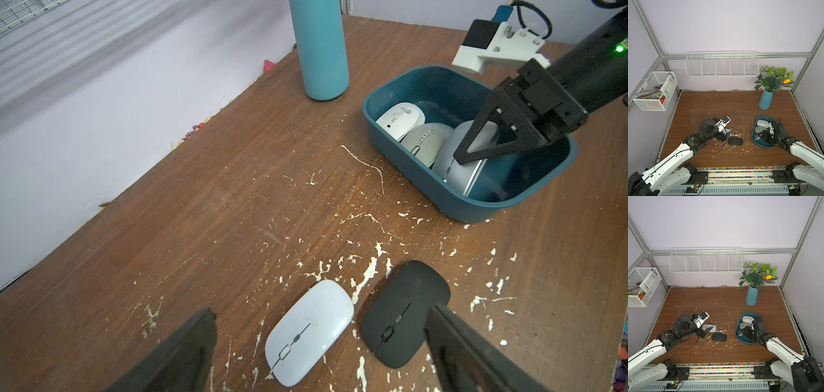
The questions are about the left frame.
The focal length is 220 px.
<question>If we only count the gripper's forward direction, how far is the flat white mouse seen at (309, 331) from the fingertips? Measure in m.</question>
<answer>Something like 0.089 m.</answer>
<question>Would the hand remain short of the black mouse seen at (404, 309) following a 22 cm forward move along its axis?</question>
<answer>No.</answer>
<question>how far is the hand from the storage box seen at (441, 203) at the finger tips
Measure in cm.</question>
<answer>I'd put it at 24.9 cm.</answer>
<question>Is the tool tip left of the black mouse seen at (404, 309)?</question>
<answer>Yes.</answer>
